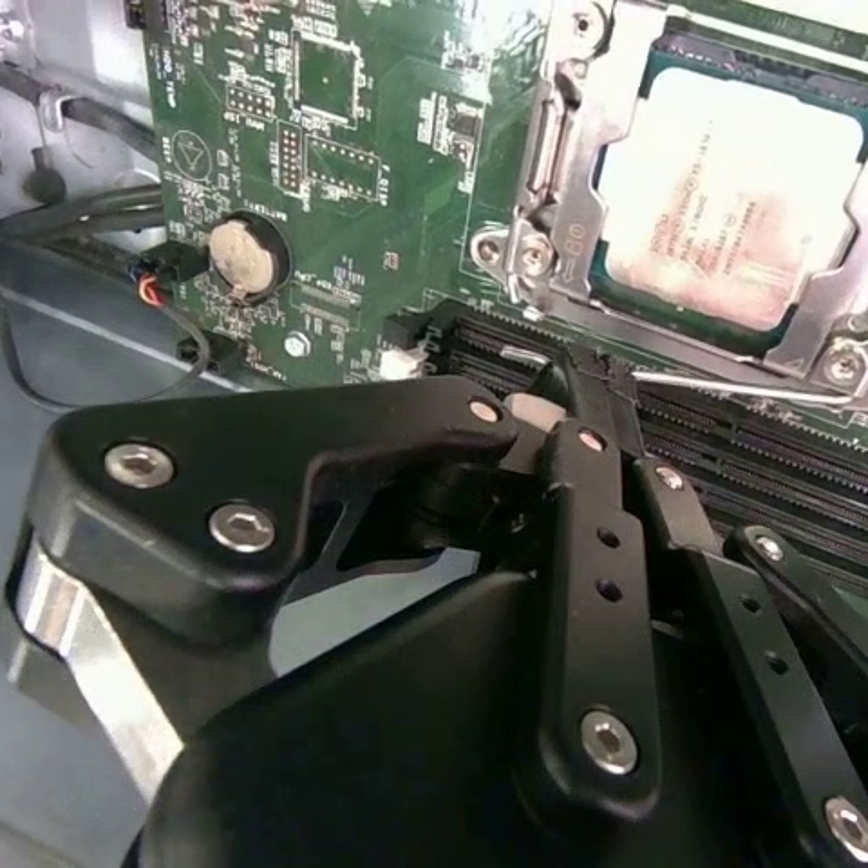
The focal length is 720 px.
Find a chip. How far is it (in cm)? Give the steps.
Location: (729, 179)
Edge pixels: (604, 161), (849, 236)
Apparent size = √((849 − 604)² + (236 − 161)²) = 256 px
True size ≈ 4.9 cm
Depth = focal length × true size ÷ apparent size = 720 × 4.9 ÷ 256 = 13.8 cm
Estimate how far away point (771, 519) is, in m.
0.177
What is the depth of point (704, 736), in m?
0.077
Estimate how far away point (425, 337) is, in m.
0.170
